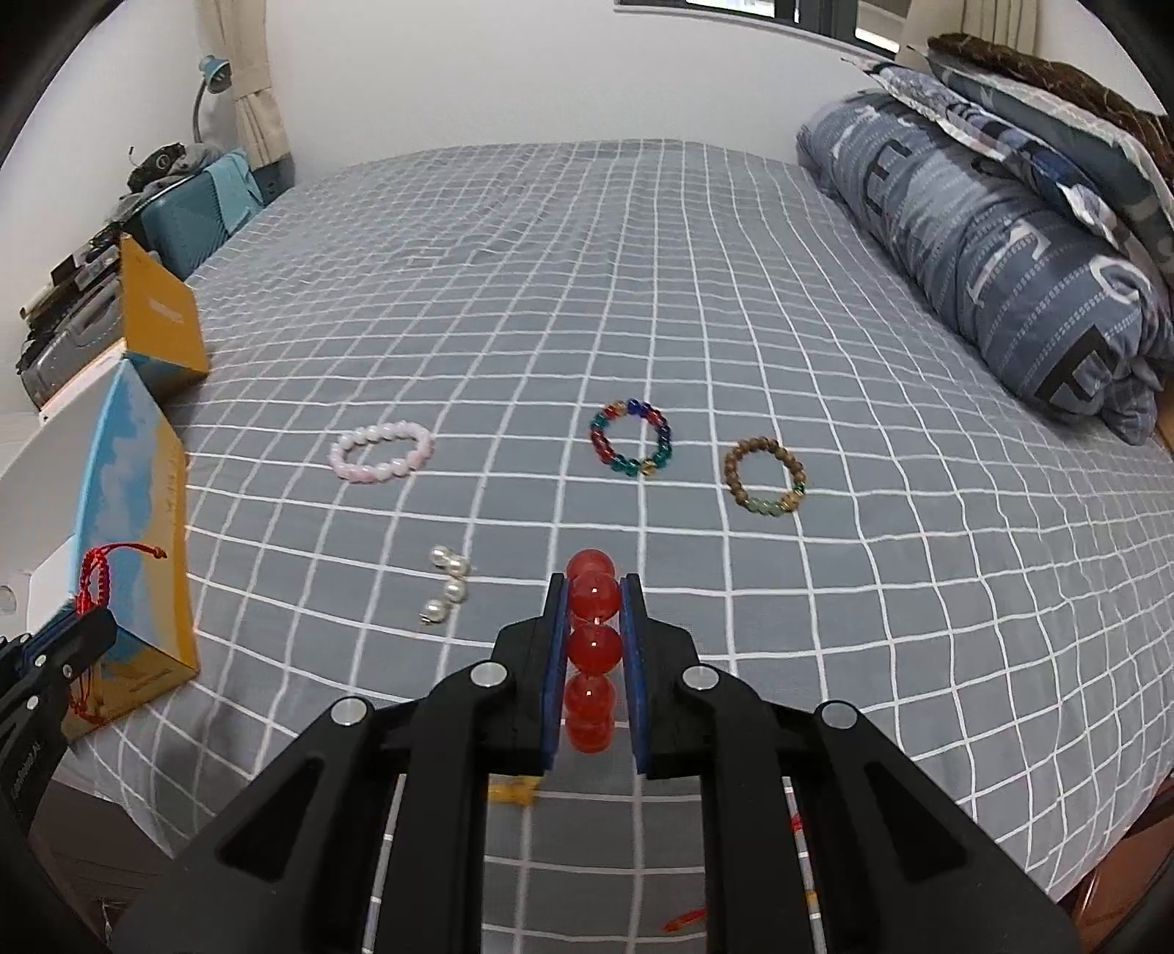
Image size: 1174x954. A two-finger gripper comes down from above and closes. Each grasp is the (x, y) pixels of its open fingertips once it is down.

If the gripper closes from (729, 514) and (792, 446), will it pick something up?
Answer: No

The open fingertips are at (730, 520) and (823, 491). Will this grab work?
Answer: No

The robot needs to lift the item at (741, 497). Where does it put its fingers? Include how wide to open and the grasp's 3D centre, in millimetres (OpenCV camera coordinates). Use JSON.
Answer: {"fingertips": [[703, 476], [819, 478]], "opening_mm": 86, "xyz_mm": [110, 0, 287]}

